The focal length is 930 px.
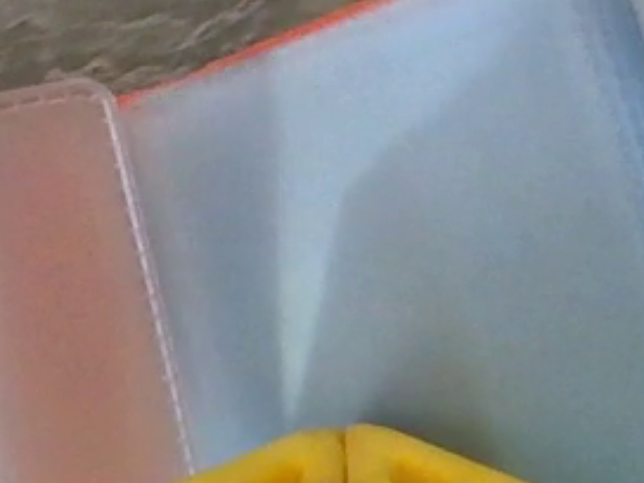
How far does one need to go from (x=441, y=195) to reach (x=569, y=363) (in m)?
0.019

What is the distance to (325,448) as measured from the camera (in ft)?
0.285

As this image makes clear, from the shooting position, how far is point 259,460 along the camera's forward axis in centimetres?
8.5

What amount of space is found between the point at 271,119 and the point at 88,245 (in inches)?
1.08

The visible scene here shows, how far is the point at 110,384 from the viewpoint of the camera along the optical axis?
0.356 feet

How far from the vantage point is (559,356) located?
0.084 metres

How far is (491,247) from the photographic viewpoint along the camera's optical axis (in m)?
0.087

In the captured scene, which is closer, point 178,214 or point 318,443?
point 318,443

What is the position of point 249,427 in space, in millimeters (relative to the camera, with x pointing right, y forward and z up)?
(-8, 107, -20)

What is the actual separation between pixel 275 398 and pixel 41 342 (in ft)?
0.087

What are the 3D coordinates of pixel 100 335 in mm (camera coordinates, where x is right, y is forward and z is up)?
(-25, 109, -10)

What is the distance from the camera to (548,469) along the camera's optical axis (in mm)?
87

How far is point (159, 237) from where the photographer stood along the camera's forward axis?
11.2 centimetres

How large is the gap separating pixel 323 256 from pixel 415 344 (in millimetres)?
13

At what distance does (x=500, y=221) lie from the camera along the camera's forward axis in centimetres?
8.6

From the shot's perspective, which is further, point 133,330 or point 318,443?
point 133,330

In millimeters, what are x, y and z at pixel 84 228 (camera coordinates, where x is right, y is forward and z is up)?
(-28, 109, 2)

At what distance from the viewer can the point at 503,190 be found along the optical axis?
85 mm
